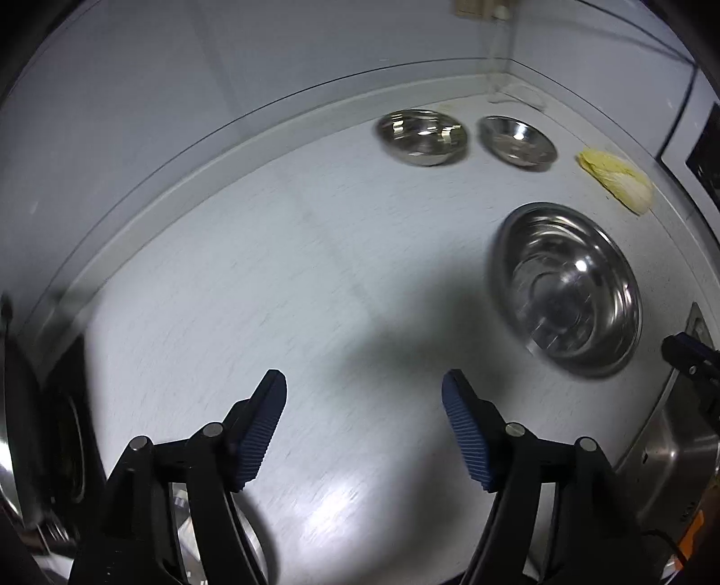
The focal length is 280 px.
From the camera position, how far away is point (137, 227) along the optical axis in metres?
0.296

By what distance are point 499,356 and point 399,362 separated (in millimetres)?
93

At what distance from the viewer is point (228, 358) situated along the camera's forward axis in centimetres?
24.0

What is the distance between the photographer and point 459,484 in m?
0.181

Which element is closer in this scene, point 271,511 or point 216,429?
point 216,429

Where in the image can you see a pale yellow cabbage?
(616, 180)

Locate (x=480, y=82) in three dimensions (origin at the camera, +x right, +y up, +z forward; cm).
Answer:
(23.6, 42.0, 36.4)

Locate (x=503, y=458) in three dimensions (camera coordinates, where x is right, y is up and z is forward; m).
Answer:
(0.043, -0.047, 0.063)

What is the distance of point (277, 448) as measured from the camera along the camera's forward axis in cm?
20.6

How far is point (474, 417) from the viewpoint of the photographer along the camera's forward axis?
7.8 cm

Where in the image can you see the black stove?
(67, 441)

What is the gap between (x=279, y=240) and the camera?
0.937 ft

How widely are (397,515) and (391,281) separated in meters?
0.212

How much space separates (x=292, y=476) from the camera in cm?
19.5

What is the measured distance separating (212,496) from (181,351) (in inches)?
9.94

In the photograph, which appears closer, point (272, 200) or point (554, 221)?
point (554, 221)

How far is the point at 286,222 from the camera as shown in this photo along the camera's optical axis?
0.967 ft

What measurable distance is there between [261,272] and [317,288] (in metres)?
0.065

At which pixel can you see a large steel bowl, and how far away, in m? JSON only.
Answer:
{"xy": [567, 288], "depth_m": 0.226}

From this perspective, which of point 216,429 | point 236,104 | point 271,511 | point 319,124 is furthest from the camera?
point 319,124
